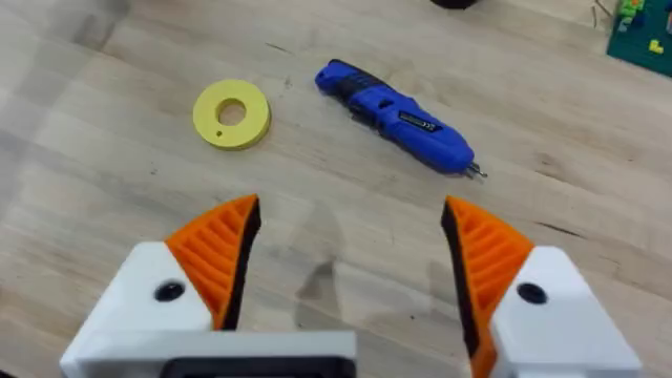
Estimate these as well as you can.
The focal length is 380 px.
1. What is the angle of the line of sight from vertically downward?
Around 16 degrees
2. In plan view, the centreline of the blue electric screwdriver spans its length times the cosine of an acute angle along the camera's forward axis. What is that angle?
Around 49 degrees
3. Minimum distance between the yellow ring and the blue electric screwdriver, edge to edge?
Around 61mm
